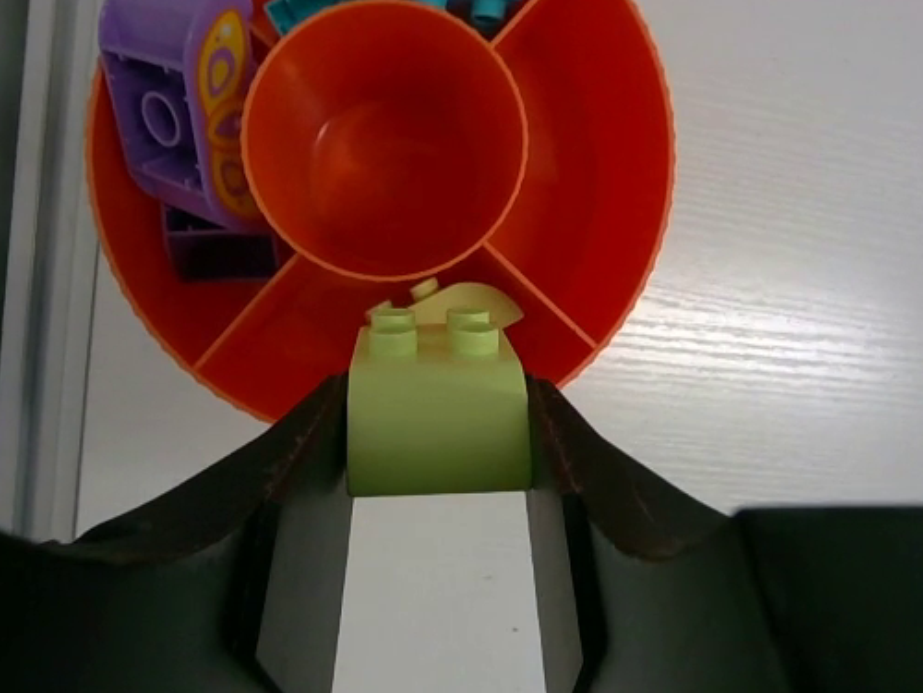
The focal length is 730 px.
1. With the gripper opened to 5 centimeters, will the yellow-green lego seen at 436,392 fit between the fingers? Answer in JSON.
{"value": true}
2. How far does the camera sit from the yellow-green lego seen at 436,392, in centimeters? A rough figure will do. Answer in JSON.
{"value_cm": 13}
